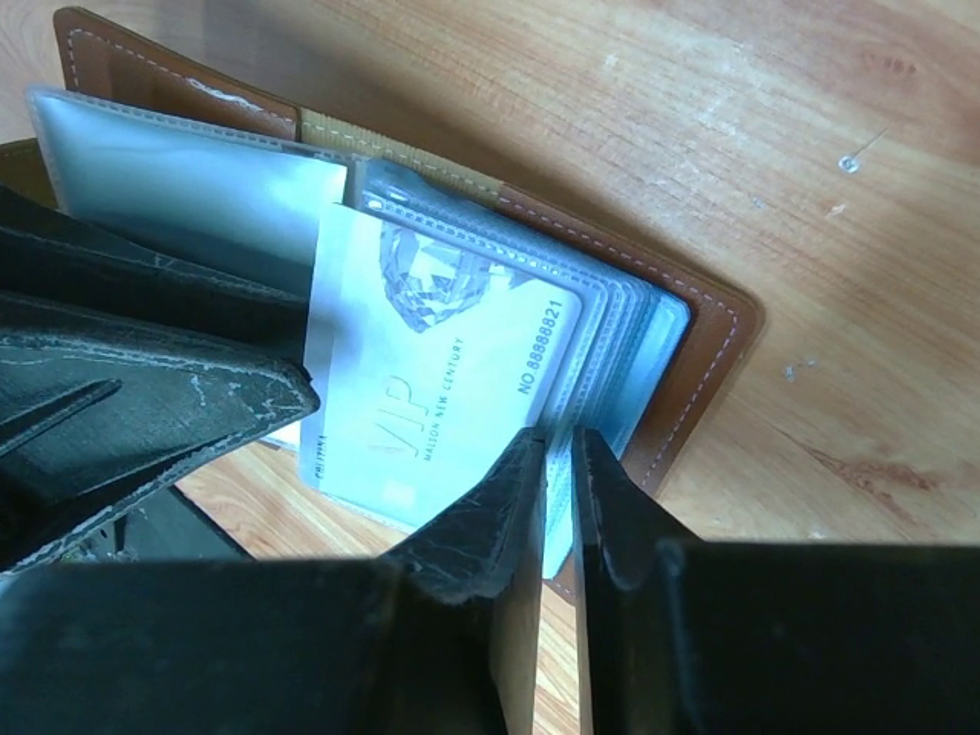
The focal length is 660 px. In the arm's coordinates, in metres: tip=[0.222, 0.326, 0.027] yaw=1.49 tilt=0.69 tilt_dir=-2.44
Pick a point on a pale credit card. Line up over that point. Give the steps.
Pale credit card: pixel (438, 385)
Where the gripper would land: (568, 414)
Offset right in the picture ≈ -0.016 m
Offset up in the picture ≈ 0.015 m
Picture right, in the arm's axes = (cos(yaw), sin(yaw)) = (cos(1.49), sin(1.49)) = (0.081, 0.997)
Picture up, in the arm's axes = (-sin(yaw), cos(yaw)) = (-0.997, 0.081)
Move = offset right × picture right + offset up × picture up = -0.016 × (0.081, 0.997) + 0.015 × (-0.997, 0.081) = (-0.016, -0.015) m
Target = tip + move = (0.222, 0.326) + (-0.016, -0.015) = (0.206, 0.311) m
Distance to move = √((-0.016)² + (-0.015)²) = 0.022 m
Lined up before moving (within 0.02 m)? 0.022 ≥ 0.02, so no
